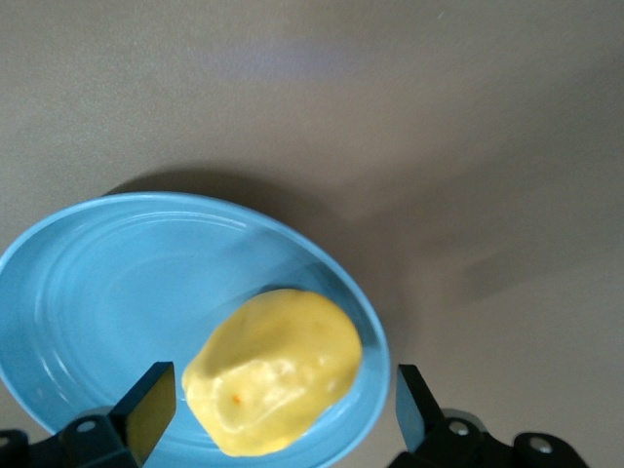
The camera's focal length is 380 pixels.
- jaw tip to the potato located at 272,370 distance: 1.0cm.
